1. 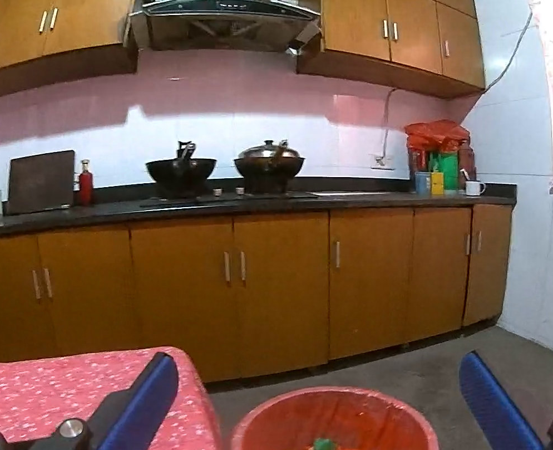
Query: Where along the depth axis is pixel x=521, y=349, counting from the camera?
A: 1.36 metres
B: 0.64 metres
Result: A
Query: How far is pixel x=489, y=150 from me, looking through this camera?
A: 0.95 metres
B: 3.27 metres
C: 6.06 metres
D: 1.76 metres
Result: D
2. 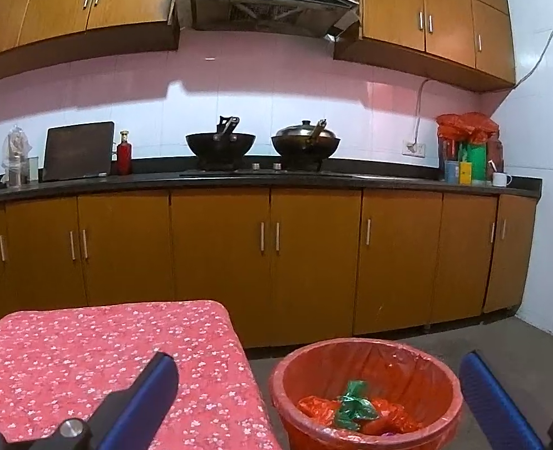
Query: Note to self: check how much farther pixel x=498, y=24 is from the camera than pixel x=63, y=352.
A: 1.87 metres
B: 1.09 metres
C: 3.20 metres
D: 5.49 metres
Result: B
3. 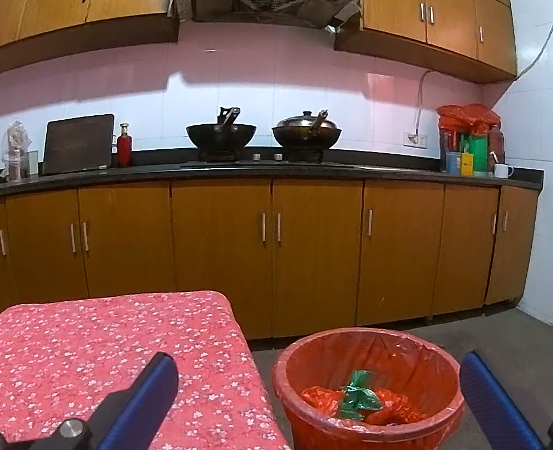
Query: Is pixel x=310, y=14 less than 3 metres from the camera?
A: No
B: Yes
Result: B
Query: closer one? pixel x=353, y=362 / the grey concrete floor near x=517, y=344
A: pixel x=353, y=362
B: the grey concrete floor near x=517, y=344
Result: A
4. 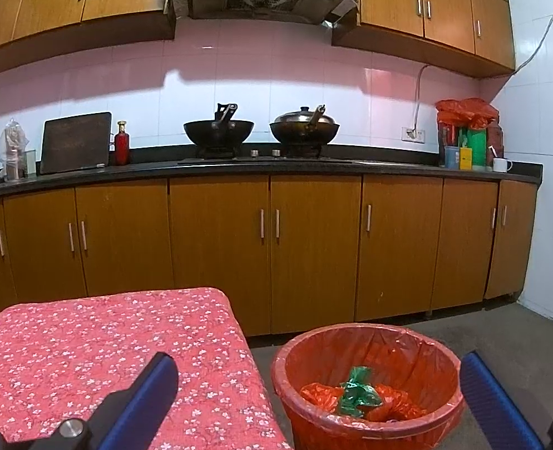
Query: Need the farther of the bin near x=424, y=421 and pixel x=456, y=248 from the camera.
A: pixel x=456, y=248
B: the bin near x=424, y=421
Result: A
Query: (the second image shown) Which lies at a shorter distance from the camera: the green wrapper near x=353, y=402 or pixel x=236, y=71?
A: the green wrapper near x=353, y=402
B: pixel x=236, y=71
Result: A
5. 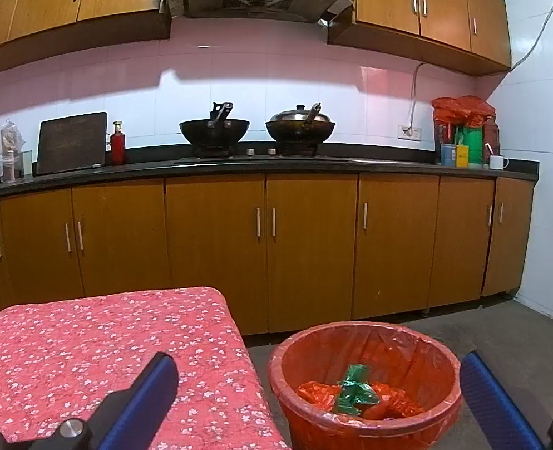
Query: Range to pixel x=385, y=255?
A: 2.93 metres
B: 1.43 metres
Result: B
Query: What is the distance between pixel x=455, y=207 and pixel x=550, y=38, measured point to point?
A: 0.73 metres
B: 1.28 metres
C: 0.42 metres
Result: B
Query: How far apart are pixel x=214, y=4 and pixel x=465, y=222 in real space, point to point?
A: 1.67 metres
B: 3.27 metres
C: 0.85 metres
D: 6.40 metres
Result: A
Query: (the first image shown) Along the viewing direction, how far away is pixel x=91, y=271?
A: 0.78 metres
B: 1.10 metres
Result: B
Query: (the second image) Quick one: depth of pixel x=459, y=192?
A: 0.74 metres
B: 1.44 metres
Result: B
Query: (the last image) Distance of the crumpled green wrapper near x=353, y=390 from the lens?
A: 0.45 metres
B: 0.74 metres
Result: A
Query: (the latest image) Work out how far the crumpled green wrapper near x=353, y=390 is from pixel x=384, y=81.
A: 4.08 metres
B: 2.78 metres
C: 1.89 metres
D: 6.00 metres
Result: C
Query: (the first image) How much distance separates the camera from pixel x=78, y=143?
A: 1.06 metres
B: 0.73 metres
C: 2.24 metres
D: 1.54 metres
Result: D
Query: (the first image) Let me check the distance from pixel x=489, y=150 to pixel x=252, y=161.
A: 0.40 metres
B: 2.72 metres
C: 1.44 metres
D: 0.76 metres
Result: C
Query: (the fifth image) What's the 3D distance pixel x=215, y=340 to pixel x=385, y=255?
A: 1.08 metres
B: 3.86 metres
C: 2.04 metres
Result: A
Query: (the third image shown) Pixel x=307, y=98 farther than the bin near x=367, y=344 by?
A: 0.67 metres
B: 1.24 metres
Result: B
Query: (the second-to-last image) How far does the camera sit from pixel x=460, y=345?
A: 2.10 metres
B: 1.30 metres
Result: B
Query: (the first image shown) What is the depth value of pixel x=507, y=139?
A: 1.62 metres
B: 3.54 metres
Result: A
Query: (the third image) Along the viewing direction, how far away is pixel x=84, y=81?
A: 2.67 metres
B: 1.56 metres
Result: B
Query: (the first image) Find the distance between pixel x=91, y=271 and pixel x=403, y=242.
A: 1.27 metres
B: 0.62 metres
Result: A
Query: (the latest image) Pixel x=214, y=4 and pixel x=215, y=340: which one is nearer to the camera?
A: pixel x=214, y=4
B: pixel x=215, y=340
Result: B
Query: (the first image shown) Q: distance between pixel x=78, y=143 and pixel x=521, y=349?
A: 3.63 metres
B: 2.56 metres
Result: B
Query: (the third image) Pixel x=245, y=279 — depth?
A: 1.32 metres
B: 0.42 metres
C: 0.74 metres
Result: A
